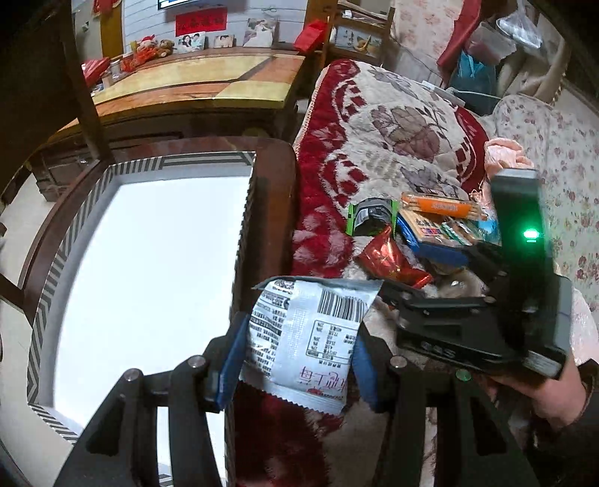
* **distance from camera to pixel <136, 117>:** 43.4cm
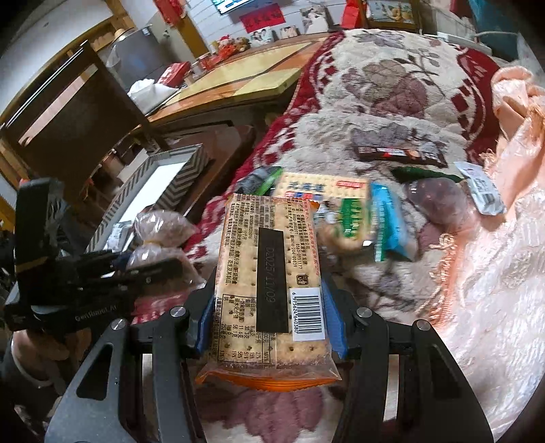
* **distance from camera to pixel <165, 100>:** 116.4cm
